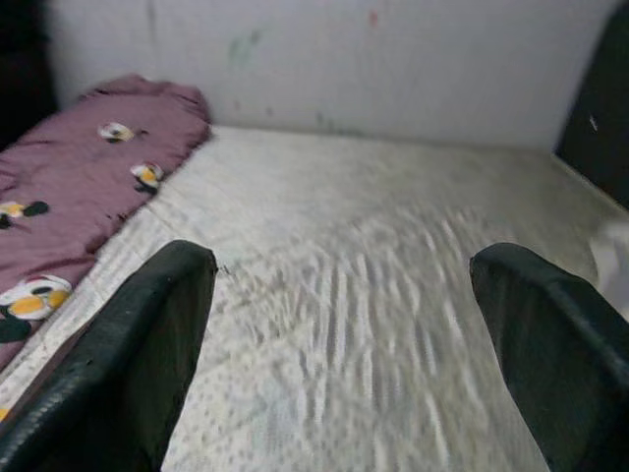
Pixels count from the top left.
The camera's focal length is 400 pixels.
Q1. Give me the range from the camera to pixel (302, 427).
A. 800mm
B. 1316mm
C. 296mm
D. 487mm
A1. D. 487mm

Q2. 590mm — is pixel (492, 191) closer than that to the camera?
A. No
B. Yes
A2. A. No

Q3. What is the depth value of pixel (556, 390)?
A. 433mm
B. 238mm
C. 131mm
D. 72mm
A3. D. 72mm

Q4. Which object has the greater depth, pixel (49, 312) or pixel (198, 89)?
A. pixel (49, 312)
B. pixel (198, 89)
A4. B. pixel (198, 89)

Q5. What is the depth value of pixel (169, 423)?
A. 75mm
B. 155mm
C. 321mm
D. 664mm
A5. A. 75mm

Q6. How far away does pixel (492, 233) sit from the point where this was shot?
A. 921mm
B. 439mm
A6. A. 921mm

